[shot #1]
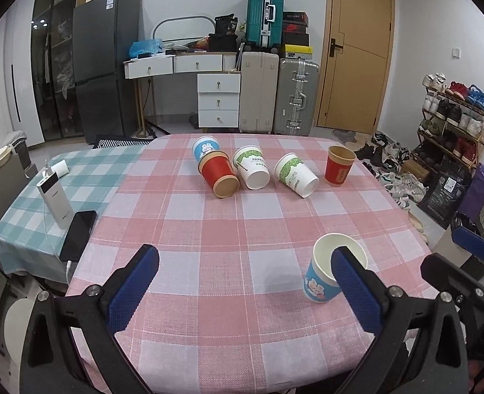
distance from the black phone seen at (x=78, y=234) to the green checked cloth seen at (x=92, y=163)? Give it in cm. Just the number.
43.1
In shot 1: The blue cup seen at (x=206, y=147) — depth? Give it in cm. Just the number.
47.8
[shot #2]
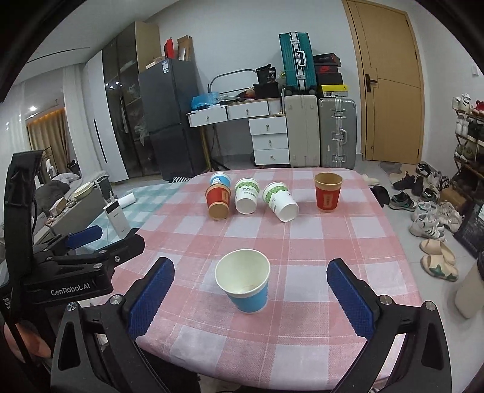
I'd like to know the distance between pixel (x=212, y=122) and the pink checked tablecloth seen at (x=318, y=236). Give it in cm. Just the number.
167.5
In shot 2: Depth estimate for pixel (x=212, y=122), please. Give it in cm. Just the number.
169.0
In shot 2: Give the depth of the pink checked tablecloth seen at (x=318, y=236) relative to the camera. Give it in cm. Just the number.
38.1
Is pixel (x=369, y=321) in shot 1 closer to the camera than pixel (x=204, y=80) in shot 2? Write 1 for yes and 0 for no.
1
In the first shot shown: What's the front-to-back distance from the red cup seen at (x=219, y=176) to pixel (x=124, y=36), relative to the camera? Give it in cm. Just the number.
77.6
